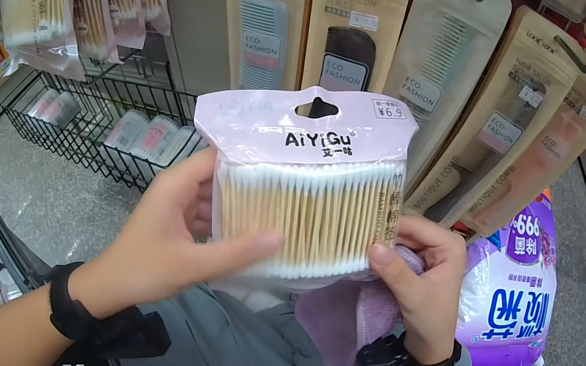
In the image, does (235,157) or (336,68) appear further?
(336,68)

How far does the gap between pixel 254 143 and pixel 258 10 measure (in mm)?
133

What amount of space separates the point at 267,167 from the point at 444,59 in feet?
0.532

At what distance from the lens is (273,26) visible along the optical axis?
23.3cm

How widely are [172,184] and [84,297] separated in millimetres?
94

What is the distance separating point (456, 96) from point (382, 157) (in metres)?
0.105

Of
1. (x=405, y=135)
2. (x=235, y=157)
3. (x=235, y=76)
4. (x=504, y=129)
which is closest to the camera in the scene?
(x=235, y=157)

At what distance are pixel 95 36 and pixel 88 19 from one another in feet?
0.060

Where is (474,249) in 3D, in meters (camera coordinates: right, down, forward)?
(0.371, 0.133, 0.527)

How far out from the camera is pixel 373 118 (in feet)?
0.623

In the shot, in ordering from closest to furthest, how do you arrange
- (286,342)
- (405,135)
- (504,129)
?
(405,135) < (504,129) < (286,342)

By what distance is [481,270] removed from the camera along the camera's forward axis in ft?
1.654

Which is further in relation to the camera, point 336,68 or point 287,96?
point 336,68

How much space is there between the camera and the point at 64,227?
643 millimetres

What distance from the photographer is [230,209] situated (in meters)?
0.178

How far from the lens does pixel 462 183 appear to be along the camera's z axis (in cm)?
29.1

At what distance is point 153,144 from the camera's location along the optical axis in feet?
1.317

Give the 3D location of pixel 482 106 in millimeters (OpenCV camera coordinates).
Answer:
(164, -64, 218)

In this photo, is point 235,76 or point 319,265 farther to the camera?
point 235,76

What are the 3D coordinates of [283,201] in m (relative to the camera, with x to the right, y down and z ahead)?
(-0.005, 0.011, 0.175)

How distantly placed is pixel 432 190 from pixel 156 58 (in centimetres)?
37.5

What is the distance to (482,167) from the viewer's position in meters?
0.264

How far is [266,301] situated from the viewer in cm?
53.7
